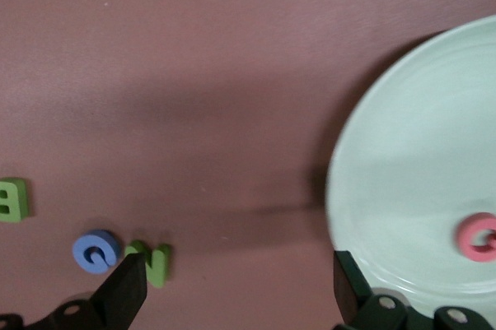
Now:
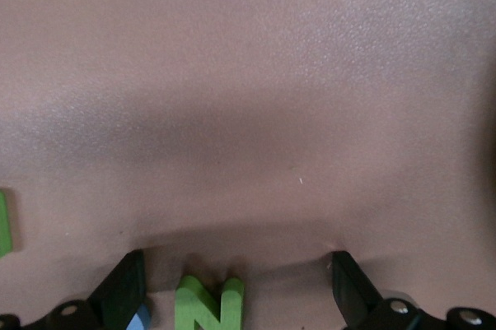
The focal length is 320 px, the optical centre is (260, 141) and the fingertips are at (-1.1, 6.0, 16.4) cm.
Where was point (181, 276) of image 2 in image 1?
[131, 240]
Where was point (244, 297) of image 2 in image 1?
[169, 255]
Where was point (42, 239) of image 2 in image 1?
[49, 208]
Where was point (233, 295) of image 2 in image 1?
[160, 253]
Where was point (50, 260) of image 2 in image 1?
[54, 221]
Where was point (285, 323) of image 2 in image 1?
[194, 274]
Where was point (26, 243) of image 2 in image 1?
[38, 211]
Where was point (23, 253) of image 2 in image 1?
[36, 217]
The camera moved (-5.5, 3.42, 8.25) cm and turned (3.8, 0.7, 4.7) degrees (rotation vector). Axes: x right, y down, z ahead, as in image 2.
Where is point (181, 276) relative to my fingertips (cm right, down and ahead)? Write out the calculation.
In image 1: (131, 240)
Lens distortion: small
Without the rotation = (131, 240) rotated by (-3.8, -0.7, -4.7) degrees = (133, 275)
Parallax in x = 133 - 181 = -48 px
Pixels from centre = 133 - 260 = -127 px
Depth = (focal length * move right - pixels from centre * move ahead) / parallax = (320 * (-5.5) - (-127) * 8.25) / (-48) = (-1760 - (-1047.75)) / (-48) = -712.25 / (-48) = 14.8 cm
Right of the camera = (x - centre x) * depth / focal length = (181 - 260) * 14.8 / 320 = -3.7 cm
Down from the camera = (y - centre y) * depth / focal length = (276 - 141) * 14.8 / 320 = 6.2 cm
From the fingertips = (right, down, depth) - fingertips = (-3.7, 6.2, 14.8) - (-1.1, 6.0, 16.4) = (-2.6, 0.2, -1.6) cm
Would the fingertips close on that exact spot? maybe
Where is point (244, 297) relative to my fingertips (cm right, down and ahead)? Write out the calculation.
In image 1: (169, 255)
Lens distortion: small
Without the rotation = (169, 255) rotated by (-3.8, -0.7, -4.7) degrees = (173, 288)
Parallax in x = 173 - 244 = -71 px
Pixels from centre = 173 - 260 = -87 px
Depth = (focal length * move right - pixels from centre * move ahead) / parallax = (320 * (-5.5) - (-87) * 8.25) / (-71) = (-1760 - (-717.75)) / (-71) = -1042.25 / (-71) = 14.7 cm
Right of the camera = (x - centre x) * depth / focal length = (244 - 260) * 14.7 / 320 = -0.7 cm
Down from the camera = (y - centre y) * depth / focal length = (297 - 141) * 14.7 / 320 = 7.2 cm
From the fingertips = (right, down, depth) - fingertips = (-0.7, 7.2, 14.7) - (-1.1, 6.0, 16.4) = (0.4, 1.2, -1.7) cm
Would the fingertips close on that exact spot? maybe
